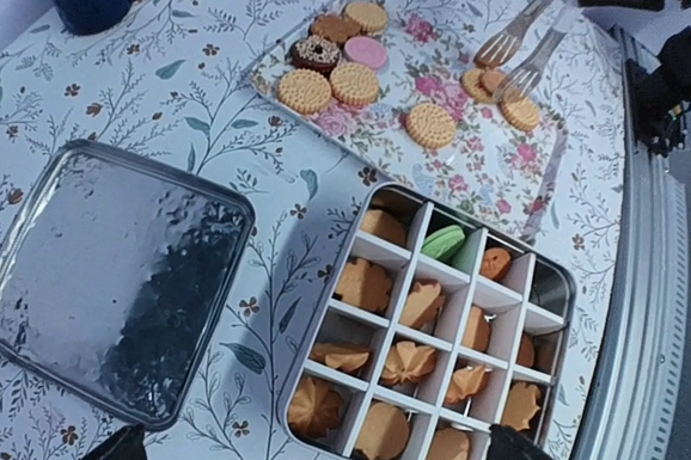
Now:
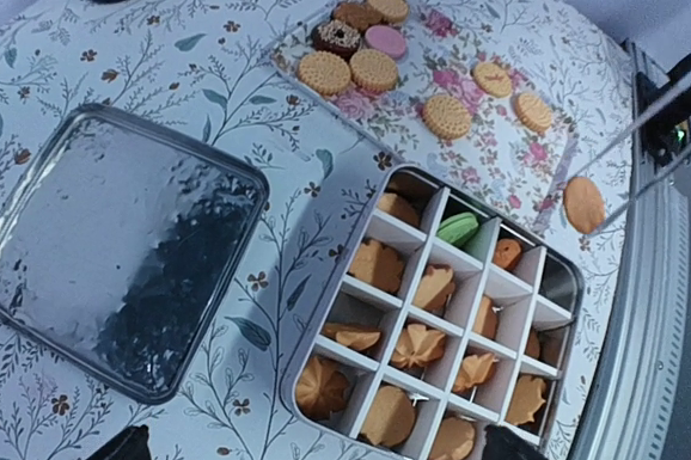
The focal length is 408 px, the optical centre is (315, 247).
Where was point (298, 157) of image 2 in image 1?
[282, 179]
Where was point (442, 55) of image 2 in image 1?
[424, 61]
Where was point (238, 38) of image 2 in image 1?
[218, 62]
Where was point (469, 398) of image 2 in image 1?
[463, 409]
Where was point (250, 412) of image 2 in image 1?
[249, 434]
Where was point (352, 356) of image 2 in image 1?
[341, 378]
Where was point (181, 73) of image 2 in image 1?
[163, 102]
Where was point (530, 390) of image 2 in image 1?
[524, 397]
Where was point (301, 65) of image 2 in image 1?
[281, 85]
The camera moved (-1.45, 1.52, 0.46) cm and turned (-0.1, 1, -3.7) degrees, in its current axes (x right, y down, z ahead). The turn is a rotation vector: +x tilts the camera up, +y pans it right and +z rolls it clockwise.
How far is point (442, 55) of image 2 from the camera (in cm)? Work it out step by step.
Match in image 1: (424, 61)
Lens distortion: too large to triangulate
Depth ≈ 39.0 cm
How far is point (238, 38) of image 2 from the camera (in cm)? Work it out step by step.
Match in image 1: (218, 62)
Lens distortion: too large to triangulate
Depth ≈ 34.9 cm
